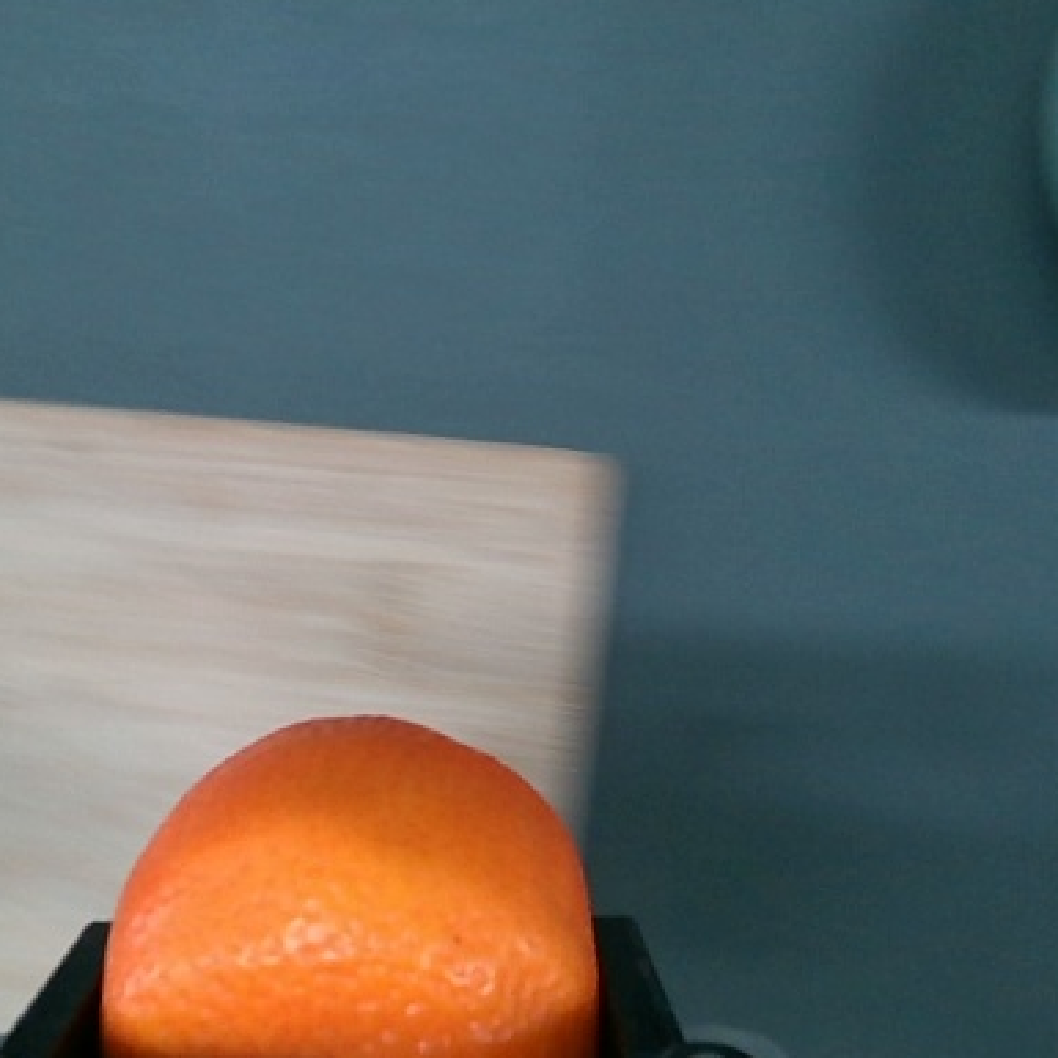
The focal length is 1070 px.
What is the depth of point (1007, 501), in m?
0.313
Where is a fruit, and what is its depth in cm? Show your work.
Pixel: (347, 1020)
Opposite edges: (105, 986), (594, 986)
Span in pixels = 594 - 105 = 489 px
Real span ≈ 5.9 cm
Depth = focal length * real span / span in pixels = 1070 * 5.9 / 489 = 12.9 cm
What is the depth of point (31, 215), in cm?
30.4
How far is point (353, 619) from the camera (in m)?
0.316
